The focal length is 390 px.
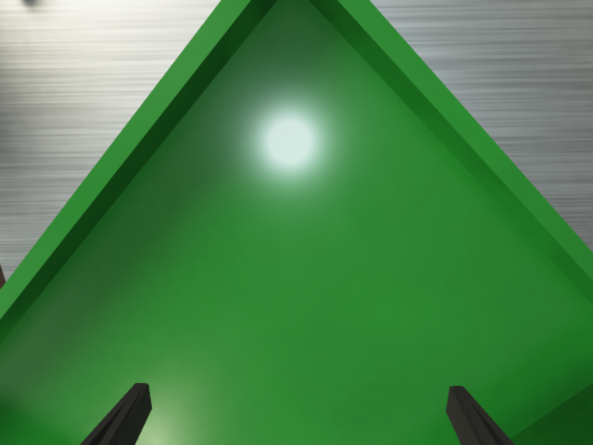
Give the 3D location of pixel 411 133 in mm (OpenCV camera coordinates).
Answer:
(47, -36, 156)

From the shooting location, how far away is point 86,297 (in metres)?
0.181

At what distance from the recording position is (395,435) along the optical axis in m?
0.212

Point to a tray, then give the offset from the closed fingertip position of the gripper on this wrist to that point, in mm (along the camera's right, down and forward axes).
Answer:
(300, 258), offset (1, -34, 64)

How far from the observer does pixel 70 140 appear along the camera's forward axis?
0.160 metres

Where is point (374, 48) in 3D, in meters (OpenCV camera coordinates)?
(0.024, -0.053, 0.119)

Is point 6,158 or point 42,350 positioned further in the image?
point 42,350

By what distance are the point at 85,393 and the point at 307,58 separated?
197mm

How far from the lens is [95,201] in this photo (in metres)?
0.132

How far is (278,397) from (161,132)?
14.5 centimetres

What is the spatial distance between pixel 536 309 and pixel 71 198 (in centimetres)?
20.3

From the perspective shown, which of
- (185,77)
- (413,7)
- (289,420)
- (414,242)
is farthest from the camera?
(289,420)

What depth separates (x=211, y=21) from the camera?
0.359ft

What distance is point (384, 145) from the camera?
15.8 centimetres

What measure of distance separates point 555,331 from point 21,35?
10.44 inches

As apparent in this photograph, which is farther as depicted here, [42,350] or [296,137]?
[42,350]

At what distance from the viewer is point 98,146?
161 mm

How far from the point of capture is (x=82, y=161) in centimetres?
16.3
